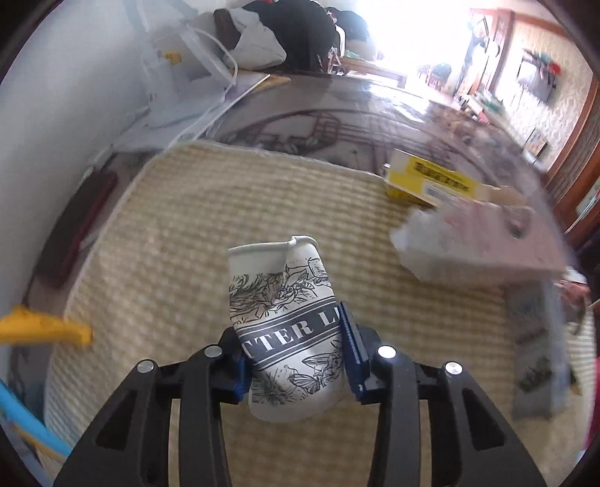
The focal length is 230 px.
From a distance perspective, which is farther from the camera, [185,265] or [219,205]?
[219,205]

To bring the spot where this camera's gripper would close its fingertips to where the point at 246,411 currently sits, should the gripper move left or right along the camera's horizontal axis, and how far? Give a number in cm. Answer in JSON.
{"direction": "left", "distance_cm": 3.5}

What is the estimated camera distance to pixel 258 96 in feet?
1.170

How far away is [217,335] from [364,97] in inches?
19.07

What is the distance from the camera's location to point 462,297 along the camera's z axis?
168 mm

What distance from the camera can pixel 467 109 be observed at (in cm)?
230.8

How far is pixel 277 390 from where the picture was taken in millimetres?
77

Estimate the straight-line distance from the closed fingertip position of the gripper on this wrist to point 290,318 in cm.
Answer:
4.2

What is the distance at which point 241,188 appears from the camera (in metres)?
0.220

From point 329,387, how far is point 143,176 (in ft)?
0.967

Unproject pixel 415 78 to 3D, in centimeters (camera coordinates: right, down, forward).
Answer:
(220.6, -331.6, 304.3)

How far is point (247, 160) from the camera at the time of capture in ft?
0.801

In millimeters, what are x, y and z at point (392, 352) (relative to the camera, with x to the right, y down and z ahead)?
(35, 37, 76)

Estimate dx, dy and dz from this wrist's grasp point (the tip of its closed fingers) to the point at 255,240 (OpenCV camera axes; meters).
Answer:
(-0.036, -0.045, 0.059)

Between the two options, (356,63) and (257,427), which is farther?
(356,63)

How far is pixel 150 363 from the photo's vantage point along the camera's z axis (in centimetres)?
6.5

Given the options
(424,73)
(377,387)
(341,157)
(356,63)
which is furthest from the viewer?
(424,73)

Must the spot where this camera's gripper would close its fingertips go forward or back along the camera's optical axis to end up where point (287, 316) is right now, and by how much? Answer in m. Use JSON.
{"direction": "back", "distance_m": 0.041}

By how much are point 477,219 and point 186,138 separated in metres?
0.340

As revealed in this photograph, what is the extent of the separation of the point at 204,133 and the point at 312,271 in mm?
282

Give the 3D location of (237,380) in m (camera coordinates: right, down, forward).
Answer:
(-0.021, 0.044, 0.068)

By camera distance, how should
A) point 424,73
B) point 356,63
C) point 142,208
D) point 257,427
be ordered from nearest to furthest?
point 257,427 < point 142,208 < point 356,63 < point 424,73

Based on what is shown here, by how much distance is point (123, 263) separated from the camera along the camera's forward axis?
0.556 ft

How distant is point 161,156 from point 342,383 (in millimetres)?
316

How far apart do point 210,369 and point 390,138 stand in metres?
0.352

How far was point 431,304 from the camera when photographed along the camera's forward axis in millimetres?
165

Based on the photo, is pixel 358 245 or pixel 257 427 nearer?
pixel 257 427
